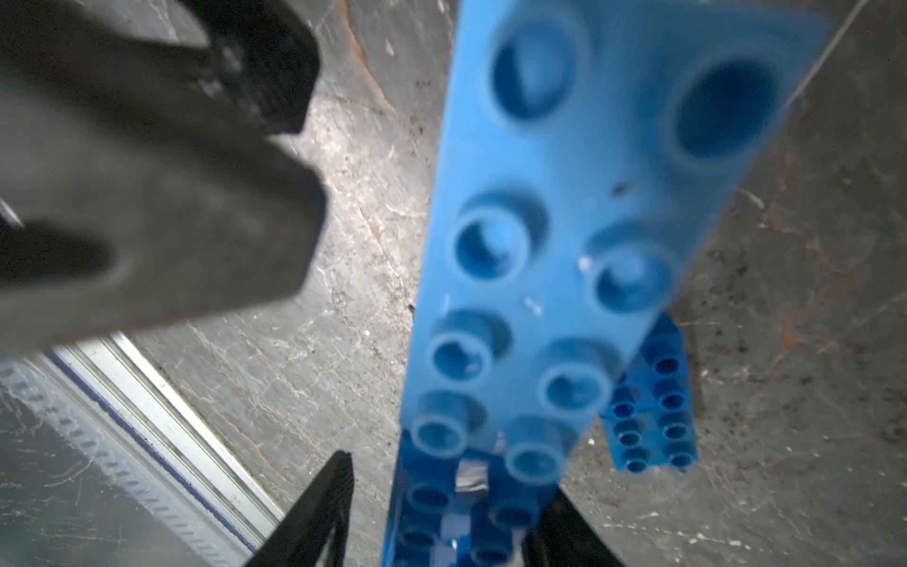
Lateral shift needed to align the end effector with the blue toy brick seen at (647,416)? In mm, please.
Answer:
81 mm to the right to line up with the blue toy brick seen at (647,416).
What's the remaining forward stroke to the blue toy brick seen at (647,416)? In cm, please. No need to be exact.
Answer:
3 cm from the fingertips.
